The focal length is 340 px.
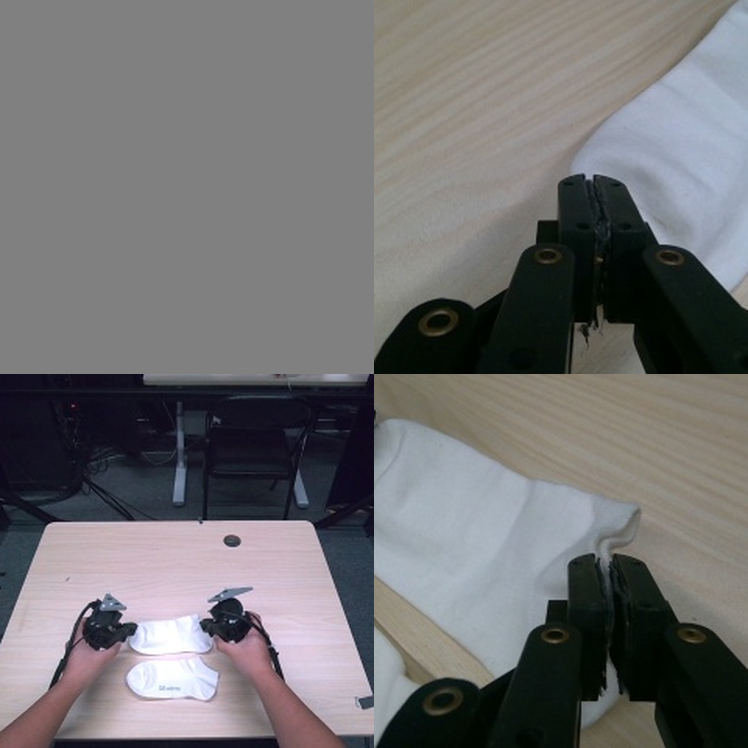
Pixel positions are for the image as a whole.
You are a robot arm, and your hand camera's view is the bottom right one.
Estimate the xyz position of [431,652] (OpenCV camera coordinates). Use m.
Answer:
(-0.057, 0.040, 0.149)

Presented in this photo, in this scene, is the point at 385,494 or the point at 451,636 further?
the point at 385,494

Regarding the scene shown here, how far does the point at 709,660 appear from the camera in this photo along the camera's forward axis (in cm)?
6.3

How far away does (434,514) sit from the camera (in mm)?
179

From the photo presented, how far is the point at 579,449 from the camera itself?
0.591ft

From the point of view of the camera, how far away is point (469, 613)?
14.8 cm

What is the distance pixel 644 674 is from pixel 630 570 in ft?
0.095

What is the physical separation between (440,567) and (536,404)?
111 mm

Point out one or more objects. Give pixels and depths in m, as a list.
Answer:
- cuff (618,530): 0.127 m

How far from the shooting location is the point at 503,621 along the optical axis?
141 mm

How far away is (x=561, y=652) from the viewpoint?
67 millimetres

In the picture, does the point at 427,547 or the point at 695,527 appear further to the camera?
the point at 427,547

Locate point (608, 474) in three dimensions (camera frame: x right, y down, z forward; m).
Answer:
(0.024, -0.044, 0.171)

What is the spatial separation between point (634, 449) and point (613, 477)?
0.068 ft

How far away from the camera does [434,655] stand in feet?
0.486

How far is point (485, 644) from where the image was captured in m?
0.136

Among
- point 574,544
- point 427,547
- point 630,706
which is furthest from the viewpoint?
point 427,547

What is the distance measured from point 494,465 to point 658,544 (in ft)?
0.321
